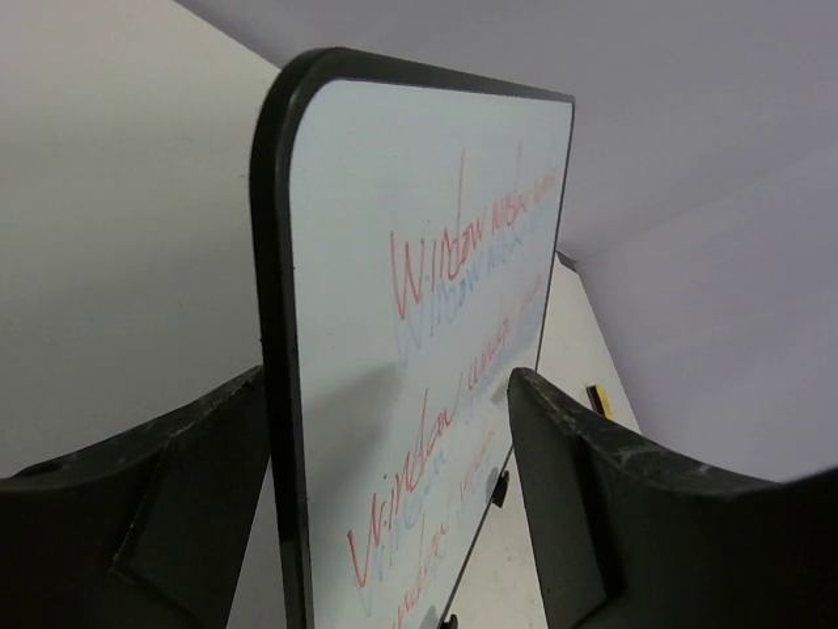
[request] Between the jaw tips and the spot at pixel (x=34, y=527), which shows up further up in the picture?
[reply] the jaw tips
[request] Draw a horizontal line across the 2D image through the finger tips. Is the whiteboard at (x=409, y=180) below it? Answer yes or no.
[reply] no
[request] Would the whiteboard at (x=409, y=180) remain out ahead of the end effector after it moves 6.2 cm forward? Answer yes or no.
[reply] no
